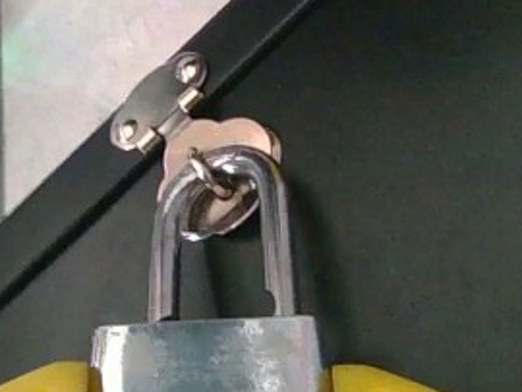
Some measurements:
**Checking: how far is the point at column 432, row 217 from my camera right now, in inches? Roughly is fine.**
4

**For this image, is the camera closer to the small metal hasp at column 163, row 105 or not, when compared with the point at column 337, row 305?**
nope

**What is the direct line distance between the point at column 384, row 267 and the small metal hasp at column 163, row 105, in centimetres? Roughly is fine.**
5

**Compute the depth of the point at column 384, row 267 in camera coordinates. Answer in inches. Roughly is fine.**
4

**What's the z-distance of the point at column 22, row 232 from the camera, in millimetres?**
140

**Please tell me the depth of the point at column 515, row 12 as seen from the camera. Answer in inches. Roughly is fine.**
5

